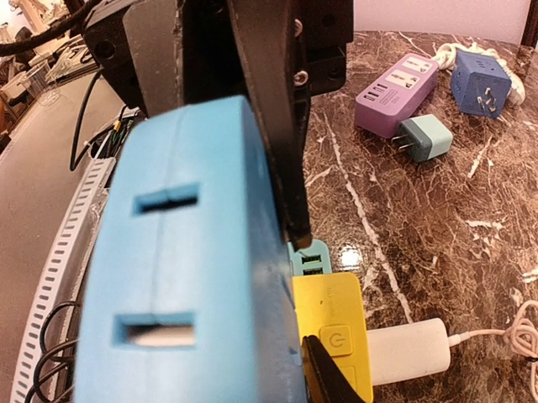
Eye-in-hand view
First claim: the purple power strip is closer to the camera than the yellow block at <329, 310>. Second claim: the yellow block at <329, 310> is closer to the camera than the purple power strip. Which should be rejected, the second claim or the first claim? the first claim
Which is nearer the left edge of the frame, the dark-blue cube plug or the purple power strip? the purple power strip
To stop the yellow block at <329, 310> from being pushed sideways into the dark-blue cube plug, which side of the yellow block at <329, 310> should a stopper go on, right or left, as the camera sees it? right
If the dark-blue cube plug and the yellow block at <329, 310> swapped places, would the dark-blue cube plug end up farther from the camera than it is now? no
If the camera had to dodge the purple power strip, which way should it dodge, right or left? left
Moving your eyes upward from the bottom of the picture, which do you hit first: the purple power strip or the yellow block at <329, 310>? the yellow block
